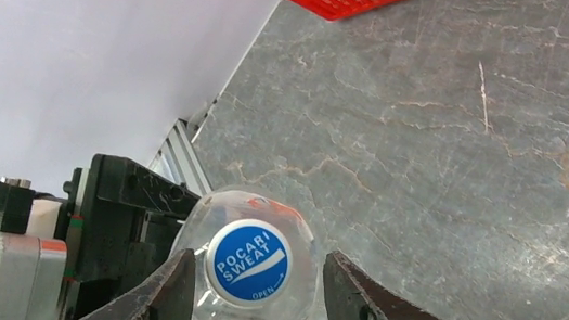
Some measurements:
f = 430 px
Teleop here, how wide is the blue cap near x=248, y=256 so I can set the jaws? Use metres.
Probably around 0.03 metres.

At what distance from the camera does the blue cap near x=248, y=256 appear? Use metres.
Looks like 0.14 metres.

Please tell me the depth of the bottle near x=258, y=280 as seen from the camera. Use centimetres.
That's 14 centimetres.

